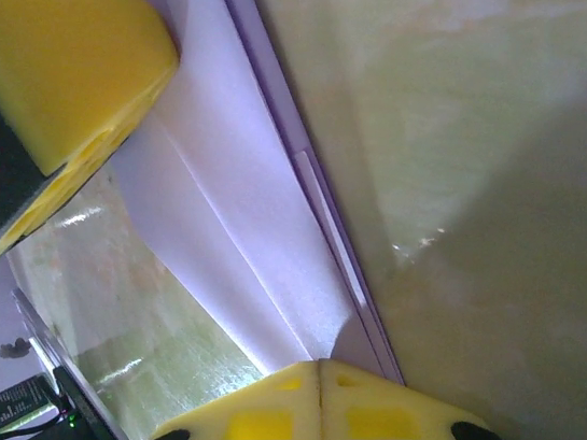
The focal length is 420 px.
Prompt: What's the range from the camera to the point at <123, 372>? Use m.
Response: 0.249 meters

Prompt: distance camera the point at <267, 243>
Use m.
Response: 0.094 meters

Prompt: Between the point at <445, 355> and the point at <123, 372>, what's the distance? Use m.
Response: 0.231 meters

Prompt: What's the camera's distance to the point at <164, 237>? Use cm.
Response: 13.8 centimeters

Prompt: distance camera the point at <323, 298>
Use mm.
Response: 85 millimeters

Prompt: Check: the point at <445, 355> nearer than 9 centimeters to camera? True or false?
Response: true

